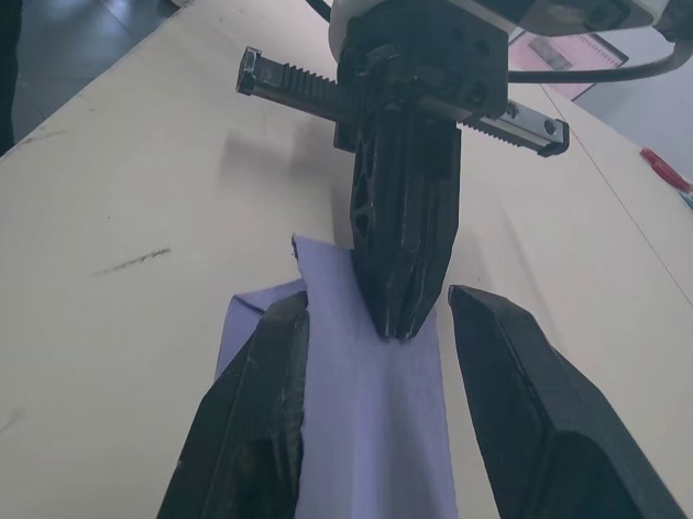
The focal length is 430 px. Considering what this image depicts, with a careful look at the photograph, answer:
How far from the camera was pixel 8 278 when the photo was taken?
0.094 meters

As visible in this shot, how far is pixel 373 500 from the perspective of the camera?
10.5 centimetres

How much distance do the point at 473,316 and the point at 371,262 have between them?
4.8cm

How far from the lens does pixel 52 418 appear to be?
0.084 meters

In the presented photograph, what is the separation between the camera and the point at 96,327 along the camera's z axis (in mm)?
98

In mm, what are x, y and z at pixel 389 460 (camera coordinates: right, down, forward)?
(12, 53, 113)

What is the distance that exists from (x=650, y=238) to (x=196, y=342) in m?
0.446

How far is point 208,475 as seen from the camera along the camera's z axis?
2.19 inches

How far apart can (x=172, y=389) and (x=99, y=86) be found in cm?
11.0

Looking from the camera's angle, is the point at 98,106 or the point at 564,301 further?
the point at 564,301

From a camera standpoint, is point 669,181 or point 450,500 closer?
point 450,500

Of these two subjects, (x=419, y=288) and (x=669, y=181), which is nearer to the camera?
(x=419, y=288)

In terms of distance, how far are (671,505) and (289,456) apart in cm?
5.0

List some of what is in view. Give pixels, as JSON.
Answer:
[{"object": "cream tabletop", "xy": [129, 180]}]

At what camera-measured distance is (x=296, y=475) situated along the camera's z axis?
68 millimetres

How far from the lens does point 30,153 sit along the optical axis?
0.380ft

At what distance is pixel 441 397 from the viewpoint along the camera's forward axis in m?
0.135

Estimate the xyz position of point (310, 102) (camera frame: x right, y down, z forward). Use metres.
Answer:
(-0.012, -0.053, 0.144)
